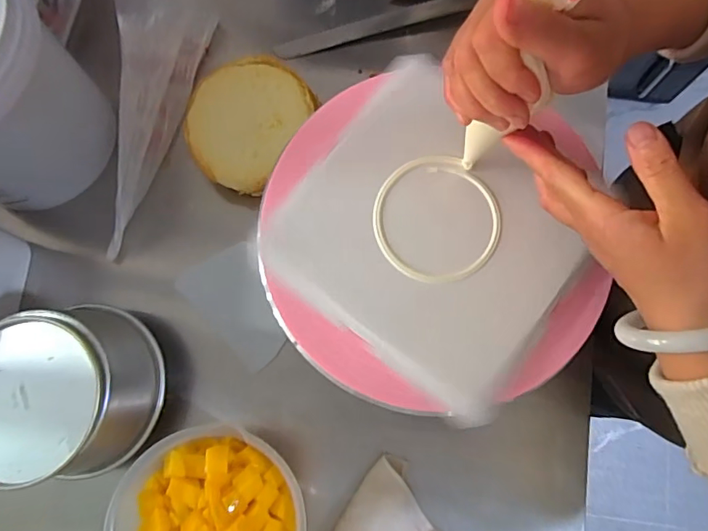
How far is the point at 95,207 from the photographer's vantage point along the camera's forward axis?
62.7 centimetres

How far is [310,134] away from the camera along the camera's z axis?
424mm

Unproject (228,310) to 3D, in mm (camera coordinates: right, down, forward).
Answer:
(-126, 45, 505)

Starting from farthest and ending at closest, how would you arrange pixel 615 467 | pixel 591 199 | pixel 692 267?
pixel 615 467 → pixel 591 199 → pixel 692 267

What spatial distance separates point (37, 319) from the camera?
431 millimetres

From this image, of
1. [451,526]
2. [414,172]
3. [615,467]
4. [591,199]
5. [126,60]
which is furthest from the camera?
[615,467]

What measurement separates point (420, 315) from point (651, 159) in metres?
0.190

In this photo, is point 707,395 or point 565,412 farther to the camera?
point 565,412

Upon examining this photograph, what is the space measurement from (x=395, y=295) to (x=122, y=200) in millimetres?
344

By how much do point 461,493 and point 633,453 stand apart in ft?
2.921

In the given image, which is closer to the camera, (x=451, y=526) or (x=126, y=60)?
(x=451, y=526)

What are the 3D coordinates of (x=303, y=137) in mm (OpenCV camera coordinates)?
(-43, -110, 423)

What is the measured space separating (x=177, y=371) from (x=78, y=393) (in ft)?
0.496

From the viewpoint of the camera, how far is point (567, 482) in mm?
484

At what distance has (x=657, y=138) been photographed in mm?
274

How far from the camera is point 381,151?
0.407m

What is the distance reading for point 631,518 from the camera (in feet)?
3.641

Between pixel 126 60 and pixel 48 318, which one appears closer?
pixel 48 318

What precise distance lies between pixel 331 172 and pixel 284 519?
0.293m

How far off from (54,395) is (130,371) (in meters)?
0.079

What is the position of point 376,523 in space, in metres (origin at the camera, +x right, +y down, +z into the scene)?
(0.022, 0.237, 0.454)

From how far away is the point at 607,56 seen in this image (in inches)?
10.38

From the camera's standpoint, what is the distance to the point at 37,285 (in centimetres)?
55.3
